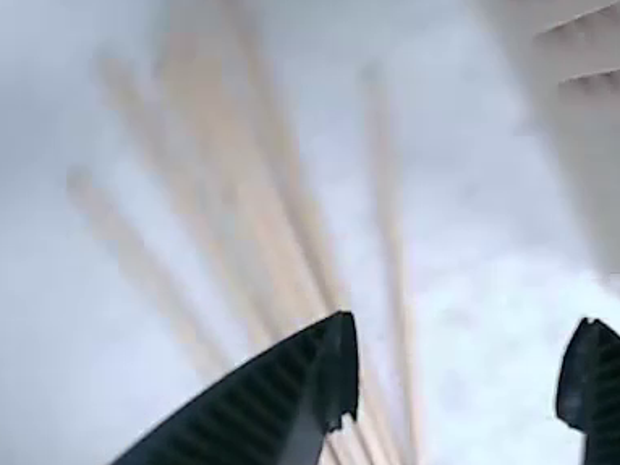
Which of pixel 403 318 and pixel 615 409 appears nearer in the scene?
pixel 615 409

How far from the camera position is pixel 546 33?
0.670ft

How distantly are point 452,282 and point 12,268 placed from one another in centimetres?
13.7

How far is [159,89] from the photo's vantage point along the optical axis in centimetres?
22.8

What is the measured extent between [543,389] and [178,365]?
0.401ft

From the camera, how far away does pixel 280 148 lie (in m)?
0.23

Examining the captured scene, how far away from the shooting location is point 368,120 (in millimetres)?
232

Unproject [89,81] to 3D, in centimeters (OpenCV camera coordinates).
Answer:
(-6.5, -4.5, 22.7)

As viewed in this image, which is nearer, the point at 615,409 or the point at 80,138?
the point at 615,409

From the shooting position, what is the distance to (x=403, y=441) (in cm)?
24.7

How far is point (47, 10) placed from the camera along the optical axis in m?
0.22

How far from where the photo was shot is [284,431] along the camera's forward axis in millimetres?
102

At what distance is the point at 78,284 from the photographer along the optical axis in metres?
0.23

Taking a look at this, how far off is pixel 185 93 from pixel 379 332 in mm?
98

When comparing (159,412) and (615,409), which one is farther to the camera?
(159,412)

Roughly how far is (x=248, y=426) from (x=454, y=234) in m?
0.15

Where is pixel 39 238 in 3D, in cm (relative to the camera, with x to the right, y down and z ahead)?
(-8.1, 0.2, 23.2)

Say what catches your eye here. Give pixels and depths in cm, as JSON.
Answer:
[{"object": "loose chopsticks", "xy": [263, 229], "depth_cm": 23.5}]
